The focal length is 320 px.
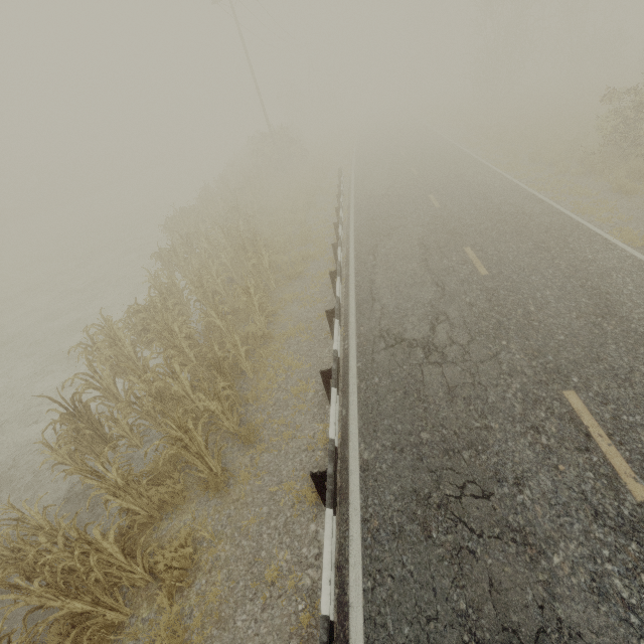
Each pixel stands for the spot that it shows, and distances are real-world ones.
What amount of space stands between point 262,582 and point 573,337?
6846 mm

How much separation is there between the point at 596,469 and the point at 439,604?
2.76 metres

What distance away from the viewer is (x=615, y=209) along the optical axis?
10453 mm

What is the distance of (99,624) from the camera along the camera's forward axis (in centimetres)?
418

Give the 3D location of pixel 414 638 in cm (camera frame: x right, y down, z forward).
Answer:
(101, 346, 353)

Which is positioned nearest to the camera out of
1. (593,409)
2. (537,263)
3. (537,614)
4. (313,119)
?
(537,614)

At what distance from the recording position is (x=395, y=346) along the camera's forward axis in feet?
23.9

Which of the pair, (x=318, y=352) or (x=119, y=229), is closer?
(x=318, y=352)

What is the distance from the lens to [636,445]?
4.50 meters

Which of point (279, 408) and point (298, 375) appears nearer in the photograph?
point (279, 408)

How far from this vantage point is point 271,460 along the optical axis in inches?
233

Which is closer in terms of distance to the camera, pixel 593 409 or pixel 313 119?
pixel 593 409

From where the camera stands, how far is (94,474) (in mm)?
4965

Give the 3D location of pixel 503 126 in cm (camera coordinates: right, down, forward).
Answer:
(1340, -1444, 2375)

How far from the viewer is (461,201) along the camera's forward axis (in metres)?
13.3

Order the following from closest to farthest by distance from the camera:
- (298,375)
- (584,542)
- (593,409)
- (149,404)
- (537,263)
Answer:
1. (584,542)
2. (593,409)
3. (149,404)
4. (298,375)
5. (537,263)

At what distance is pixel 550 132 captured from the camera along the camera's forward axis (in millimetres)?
18938

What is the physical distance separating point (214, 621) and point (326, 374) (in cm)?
378

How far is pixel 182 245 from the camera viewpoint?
44.8 ft

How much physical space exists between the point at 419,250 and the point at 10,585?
11283 mm

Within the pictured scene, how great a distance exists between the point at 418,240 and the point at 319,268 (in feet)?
11.8
